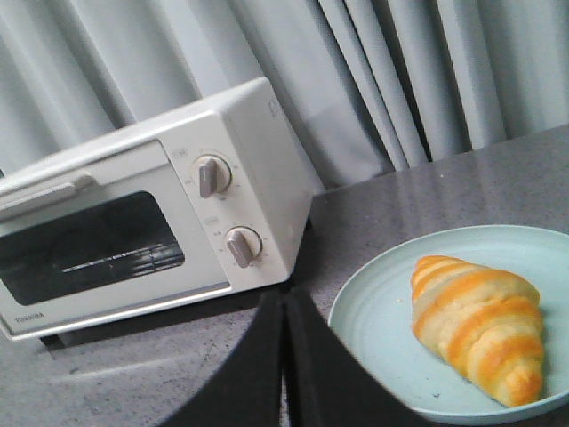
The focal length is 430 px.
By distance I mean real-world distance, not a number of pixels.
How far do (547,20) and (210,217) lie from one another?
50.6cm

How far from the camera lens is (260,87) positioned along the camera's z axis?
0.507 metres

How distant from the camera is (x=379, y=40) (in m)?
0.603

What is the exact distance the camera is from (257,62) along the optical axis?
676 mm

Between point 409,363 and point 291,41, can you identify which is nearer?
point 409,363

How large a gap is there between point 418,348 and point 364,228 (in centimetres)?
23.4

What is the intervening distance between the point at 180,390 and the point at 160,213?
16.6cm

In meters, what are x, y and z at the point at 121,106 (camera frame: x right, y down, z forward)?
(-0.285, -0.167, 0.748)

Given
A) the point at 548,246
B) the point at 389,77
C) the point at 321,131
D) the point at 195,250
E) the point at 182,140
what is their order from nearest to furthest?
the point at 548,246, the point at 182,140, the point at 195,250, the point at 389,77, the point at 321,131

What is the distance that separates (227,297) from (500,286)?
12.03 inches

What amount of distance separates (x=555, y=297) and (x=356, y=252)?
210mm

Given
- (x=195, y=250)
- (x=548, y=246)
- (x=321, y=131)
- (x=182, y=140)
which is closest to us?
(x=548, y=246)

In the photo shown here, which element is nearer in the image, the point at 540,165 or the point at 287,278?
the point at 287,278

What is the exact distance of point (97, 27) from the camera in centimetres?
66.3

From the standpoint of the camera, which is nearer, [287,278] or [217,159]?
[217,159]

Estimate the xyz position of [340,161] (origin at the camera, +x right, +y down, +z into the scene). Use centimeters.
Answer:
(8.7, -7.0, 71.7)

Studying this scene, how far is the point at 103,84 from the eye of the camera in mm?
745

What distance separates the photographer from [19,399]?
18.00 inches

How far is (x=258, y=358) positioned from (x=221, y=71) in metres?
0.626

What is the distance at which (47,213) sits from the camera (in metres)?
0.458

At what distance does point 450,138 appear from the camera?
65.3 centimetres

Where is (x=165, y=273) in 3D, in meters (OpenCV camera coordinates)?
(-0.130, 0.074, 0.464)

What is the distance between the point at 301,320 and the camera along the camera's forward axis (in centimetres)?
9.4
